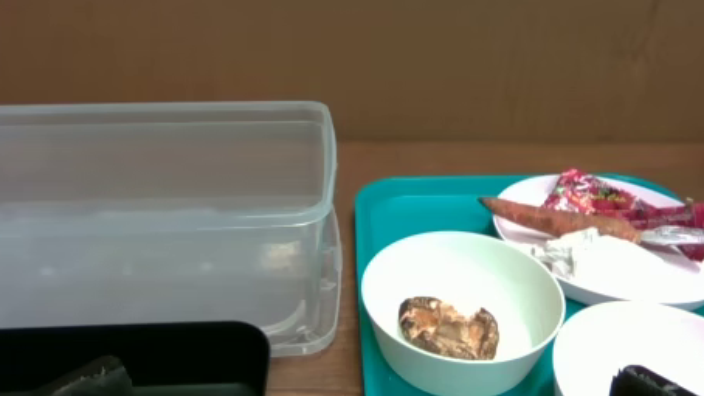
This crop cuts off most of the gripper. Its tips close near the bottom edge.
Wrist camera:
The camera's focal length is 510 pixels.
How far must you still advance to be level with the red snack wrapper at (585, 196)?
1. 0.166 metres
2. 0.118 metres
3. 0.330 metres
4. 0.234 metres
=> 3. 0.330 metres
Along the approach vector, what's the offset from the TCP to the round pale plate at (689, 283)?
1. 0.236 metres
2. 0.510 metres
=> 1. 0.236 metres
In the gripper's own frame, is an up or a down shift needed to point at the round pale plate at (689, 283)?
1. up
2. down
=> 2. down
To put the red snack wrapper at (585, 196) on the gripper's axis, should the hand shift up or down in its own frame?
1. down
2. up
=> 1. down
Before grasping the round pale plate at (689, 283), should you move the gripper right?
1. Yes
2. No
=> 1. Yes
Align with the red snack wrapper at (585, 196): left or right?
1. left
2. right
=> 2. right
